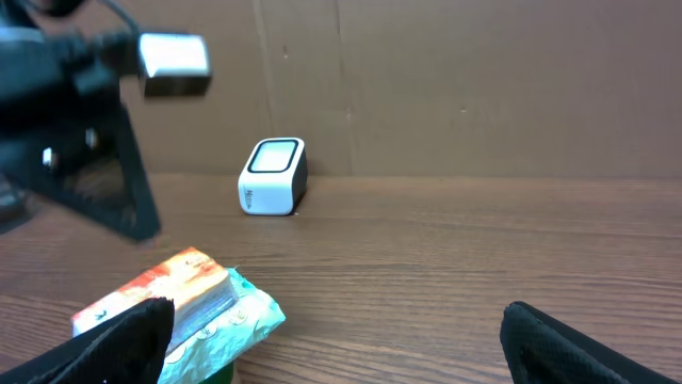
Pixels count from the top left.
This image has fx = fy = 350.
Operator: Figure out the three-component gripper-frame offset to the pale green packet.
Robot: Go 5.4 centimeters to the left, 8.4 centimeters down and 7.9 centimeters forward.
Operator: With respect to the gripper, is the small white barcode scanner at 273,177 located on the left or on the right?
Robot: Going by the photo, left.
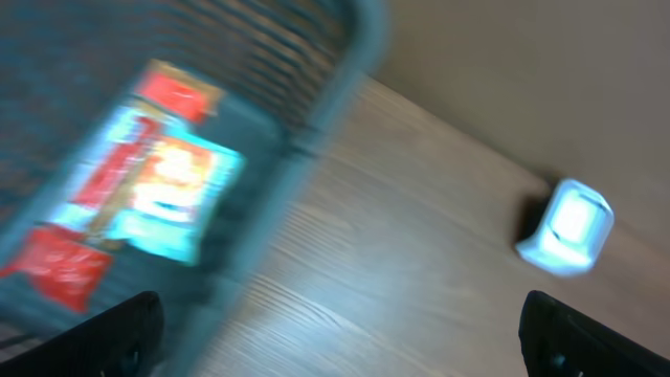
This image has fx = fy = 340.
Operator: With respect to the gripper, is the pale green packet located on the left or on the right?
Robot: Going by the photo, left.
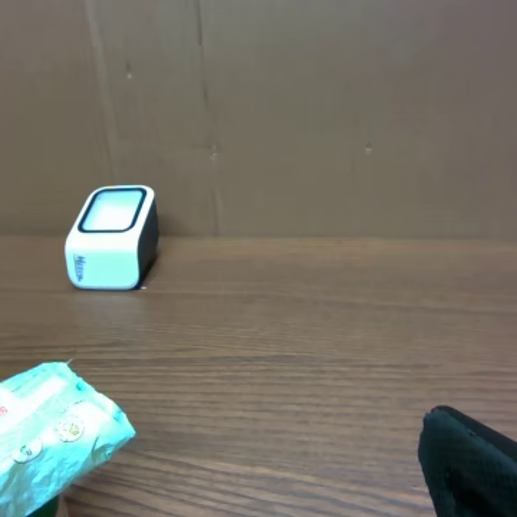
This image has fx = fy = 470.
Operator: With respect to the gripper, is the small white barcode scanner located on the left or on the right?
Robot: Going by the photo, left.
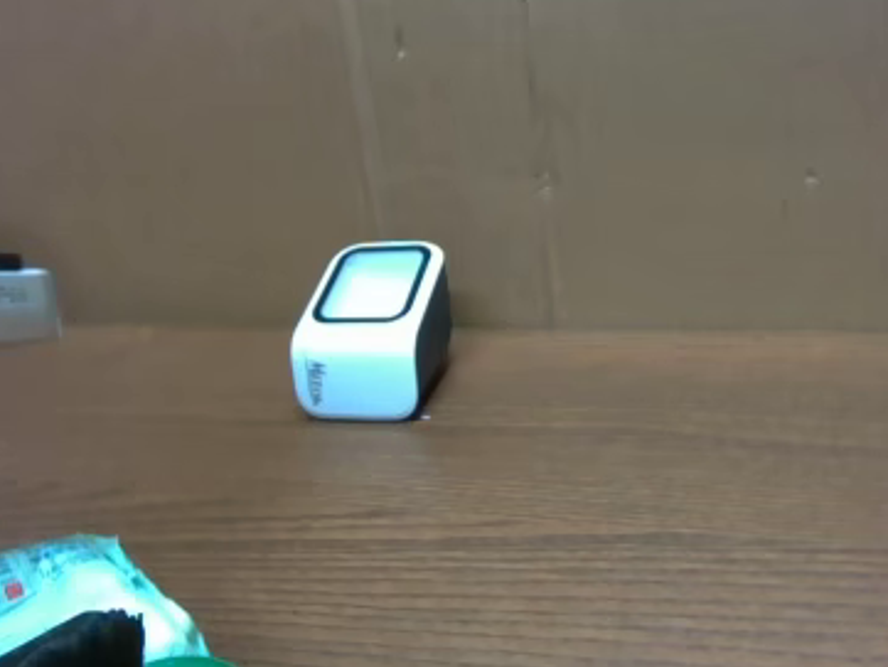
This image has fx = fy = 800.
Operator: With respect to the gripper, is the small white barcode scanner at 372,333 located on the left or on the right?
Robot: Going by the photo, left.
